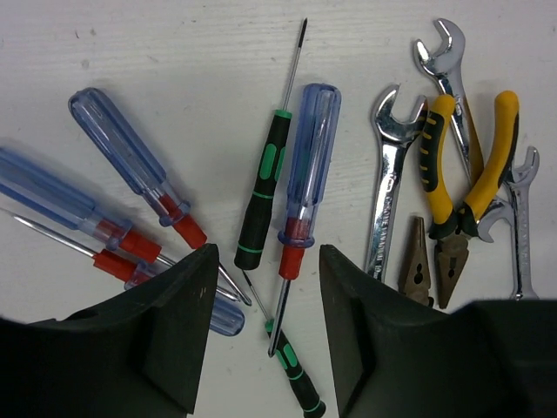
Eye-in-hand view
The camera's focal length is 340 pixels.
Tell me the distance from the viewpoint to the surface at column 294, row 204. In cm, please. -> around 20.2 cm
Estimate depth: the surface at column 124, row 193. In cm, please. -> around 19.9 cm
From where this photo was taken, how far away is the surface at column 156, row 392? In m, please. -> around 0.077 m
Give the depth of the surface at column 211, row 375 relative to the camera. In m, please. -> around 0.259 m
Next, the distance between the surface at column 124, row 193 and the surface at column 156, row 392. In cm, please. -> around 14.7 cm
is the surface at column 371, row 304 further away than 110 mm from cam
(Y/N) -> N
